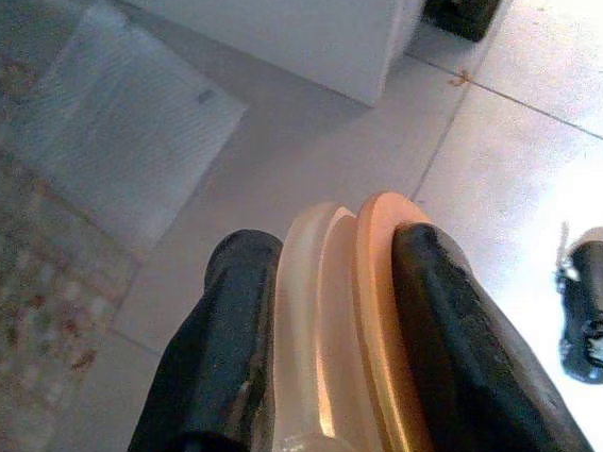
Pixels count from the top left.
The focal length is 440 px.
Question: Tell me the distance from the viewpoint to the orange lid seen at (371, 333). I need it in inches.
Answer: 2.7in.

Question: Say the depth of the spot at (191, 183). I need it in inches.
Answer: 26.6in.

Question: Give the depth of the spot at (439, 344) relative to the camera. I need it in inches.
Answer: 2.4in.

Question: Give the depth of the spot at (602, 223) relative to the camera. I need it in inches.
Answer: 23.4in.

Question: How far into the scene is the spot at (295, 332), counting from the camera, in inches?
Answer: 2.8in.

